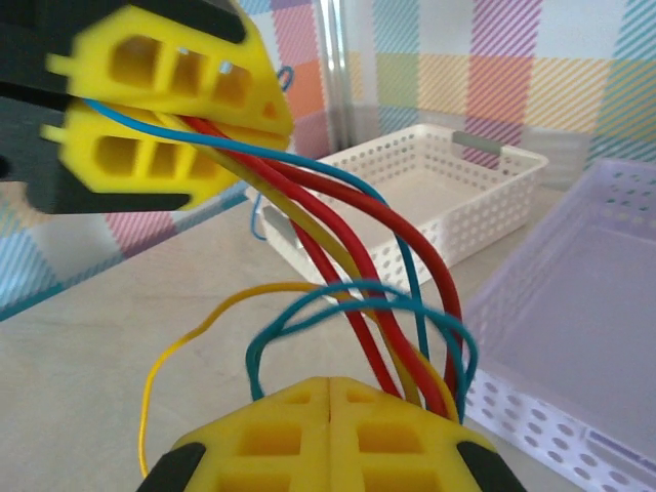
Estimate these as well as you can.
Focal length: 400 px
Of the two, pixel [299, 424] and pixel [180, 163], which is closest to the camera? Pixel [299, 424].
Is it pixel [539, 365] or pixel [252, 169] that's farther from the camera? Pixel [539, 365].
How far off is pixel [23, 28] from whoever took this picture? 6.6 cm.
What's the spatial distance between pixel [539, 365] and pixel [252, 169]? 32.0 cm.
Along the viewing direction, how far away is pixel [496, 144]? 49.5 cm.
